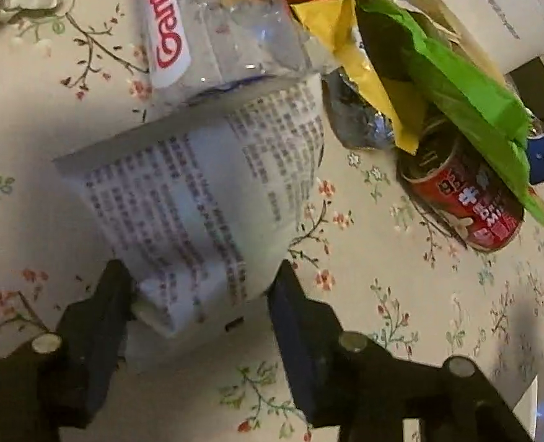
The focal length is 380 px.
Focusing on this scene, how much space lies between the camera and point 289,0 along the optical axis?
172mm

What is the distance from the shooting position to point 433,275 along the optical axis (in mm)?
223

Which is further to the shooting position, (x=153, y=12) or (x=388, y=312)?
(x=388, y=312)

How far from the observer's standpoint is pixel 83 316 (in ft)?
0.277

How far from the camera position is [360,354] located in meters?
0.082

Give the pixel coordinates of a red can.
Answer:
(465, 191)

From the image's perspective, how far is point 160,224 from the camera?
9.1 cm

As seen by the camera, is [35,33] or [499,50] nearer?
[35,33]

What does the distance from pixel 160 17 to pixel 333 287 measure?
13.7cm

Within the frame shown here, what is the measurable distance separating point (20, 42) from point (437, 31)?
20.0 centimetres

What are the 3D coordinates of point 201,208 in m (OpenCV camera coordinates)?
(-0.017, -0.003, 0.092)

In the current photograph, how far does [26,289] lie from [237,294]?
70 millimetres

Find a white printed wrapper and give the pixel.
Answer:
(207, 195)

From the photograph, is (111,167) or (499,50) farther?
(499,50)

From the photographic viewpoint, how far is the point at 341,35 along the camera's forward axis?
0.170m

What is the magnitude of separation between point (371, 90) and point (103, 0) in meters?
0.133

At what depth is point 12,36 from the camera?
0.377ft

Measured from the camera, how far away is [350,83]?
168 mm

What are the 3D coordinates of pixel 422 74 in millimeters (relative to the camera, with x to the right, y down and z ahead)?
(75, -67, 164)
